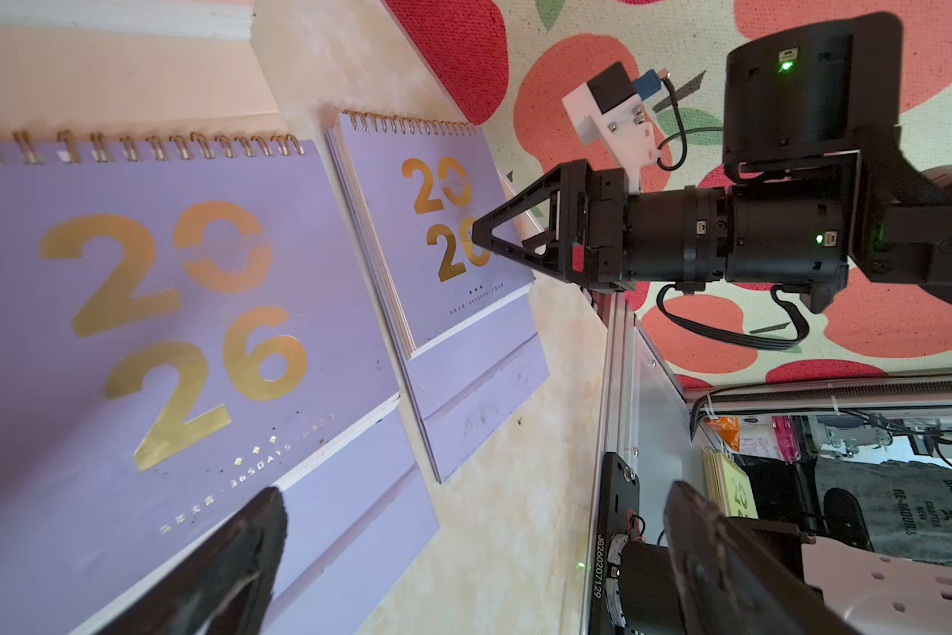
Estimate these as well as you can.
L/R of the lilac cover at <50, 526> w.r.t. gripper	left
fingers-to-lilac cover at <50, 526> vertical offset, tool frame	down by 2.9 centimetres
the lilac cover at <50, 526> depth along approach from the jaw tips	1.2 centimetres
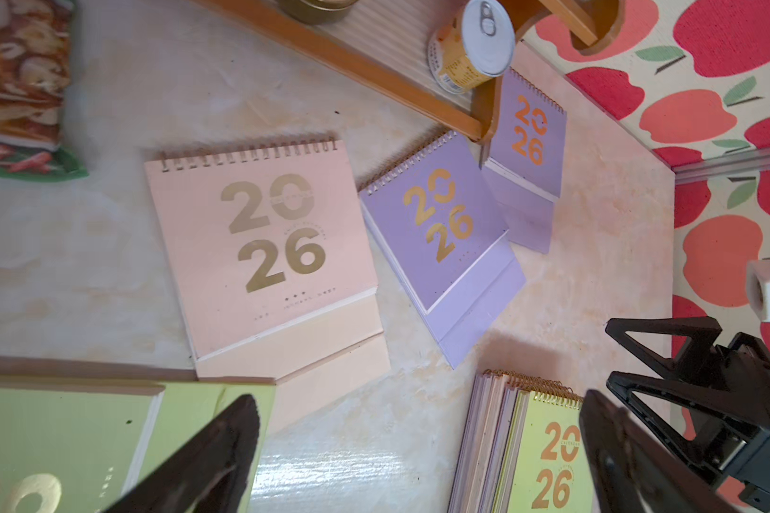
L/R of the lilac cover at <431, 276> w.r.t. gripper	right
the lilac calendar at <434, 219> depth along approach from the jaw tips	25.8 centimetres
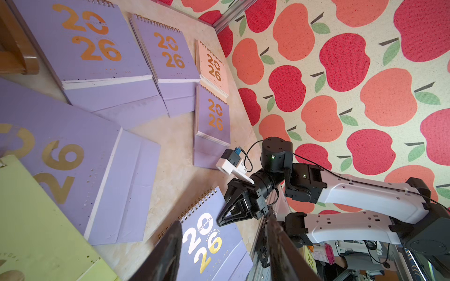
L/R of the lilac cover at <44, 20> w.r.t. gripper	left
the lilac cover at <44, 20> depth along approach from the jaw tips	18.9 centimetres
